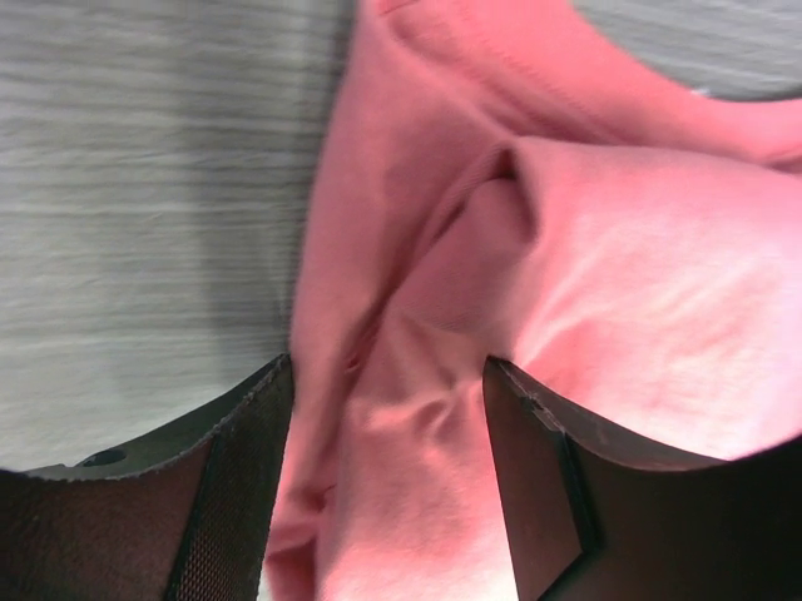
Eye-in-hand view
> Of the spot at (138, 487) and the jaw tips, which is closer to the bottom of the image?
the spot at (138, 487)
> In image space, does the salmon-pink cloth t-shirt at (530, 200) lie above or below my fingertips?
above
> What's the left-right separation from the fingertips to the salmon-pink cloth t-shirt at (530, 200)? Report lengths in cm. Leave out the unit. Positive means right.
+3.6
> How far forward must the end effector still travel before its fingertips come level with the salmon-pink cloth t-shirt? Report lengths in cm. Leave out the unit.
1.9
